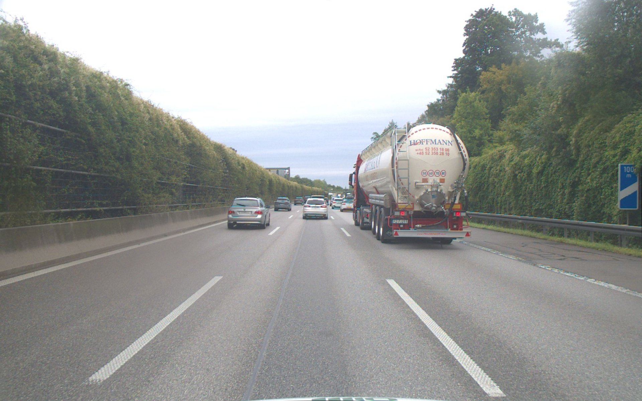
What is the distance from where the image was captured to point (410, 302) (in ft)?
26.2

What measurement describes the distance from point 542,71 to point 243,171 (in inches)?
1020

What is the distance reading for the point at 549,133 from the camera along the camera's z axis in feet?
78.2

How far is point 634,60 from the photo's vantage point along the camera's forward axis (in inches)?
825

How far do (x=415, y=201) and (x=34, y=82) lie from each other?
33.9 feet

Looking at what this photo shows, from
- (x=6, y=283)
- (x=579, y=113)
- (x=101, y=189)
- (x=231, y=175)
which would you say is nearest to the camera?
(x=6, y=283)

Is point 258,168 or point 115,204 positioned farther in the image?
point 258,168

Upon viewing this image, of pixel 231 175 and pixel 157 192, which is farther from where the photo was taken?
pixel 231 175

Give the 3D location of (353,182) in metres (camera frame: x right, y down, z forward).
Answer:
(1.59, -0.79, 30.94)

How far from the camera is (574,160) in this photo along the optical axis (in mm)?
23649

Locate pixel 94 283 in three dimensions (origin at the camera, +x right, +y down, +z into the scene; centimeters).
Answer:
(-405, 143, 945)

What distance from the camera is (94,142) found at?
15.4 m

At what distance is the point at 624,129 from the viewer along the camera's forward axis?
1970 cm

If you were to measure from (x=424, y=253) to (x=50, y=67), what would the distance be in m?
10.6

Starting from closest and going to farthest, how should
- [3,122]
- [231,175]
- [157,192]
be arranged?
[3,122]
[157,192]
[231,175]

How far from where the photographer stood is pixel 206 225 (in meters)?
28.2

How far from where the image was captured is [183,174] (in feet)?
88.3

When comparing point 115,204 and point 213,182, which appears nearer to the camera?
point 115,204

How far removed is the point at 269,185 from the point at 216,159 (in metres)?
41.4

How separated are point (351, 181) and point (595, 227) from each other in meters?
14.7

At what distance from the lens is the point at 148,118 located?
20.2 metres

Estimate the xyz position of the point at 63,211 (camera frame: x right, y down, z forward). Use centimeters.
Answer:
(-680, 35, 1395)

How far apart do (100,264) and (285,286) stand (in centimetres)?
491
